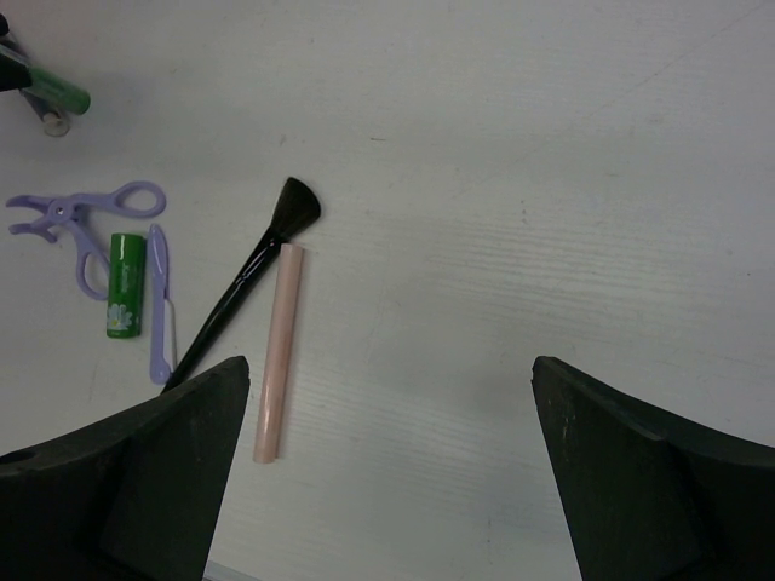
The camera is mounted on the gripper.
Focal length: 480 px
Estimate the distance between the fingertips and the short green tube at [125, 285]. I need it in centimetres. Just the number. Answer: 23.0
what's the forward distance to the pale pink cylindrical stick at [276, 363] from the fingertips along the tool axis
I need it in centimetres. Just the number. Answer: 7.4
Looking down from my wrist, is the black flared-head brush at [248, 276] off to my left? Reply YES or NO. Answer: YES
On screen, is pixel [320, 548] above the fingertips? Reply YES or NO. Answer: NO
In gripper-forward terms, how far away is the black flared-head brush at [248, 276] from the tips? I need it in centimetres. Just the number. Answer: 11.9
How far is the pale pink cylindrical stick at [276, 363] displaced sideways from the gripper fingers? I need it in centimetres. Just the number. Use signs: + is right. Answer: -6.5
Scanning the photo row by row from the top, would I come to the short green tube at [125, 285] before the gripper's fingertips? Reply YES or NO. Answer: YES
